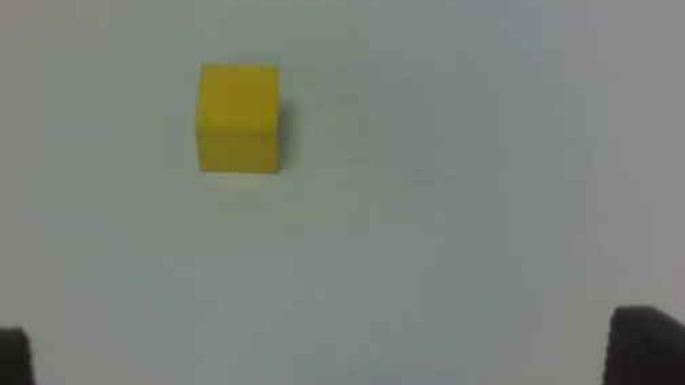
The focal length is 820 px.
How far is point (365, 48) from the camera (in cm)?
46.9
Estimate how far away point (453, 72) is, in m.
0.458
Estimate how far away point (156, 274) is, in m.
0.379
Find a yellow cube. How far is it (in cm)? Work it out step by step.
Location: (239, 115)
Edges: (237, 64), (237, 172)
Size in the image = 172 - 64 = 108 px
Actual size ≈ 5.4 cm
Depth = focal length × actual size / size in the image = 820 × 5.4 / 108 = 41.0 cm
